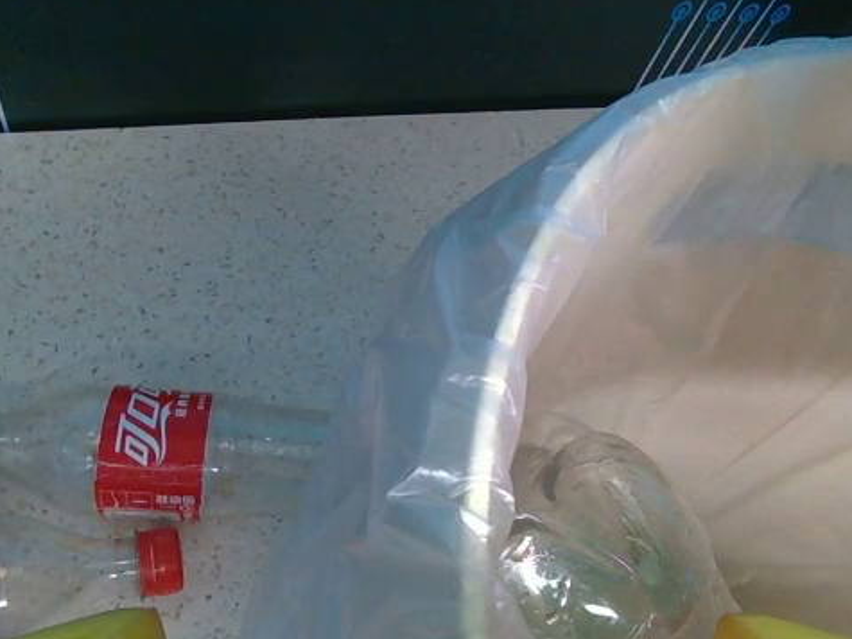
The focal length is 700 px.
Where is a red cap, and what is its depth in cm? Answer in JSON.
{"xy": [158, 546], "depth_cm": 31.2}
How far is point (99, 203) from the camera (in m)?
0.43
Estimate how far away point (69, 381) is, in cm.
37.6
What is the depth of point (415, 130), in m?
0.54
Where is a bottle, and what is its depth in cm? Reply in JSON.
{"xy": [126, 449], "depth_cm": 30.6}
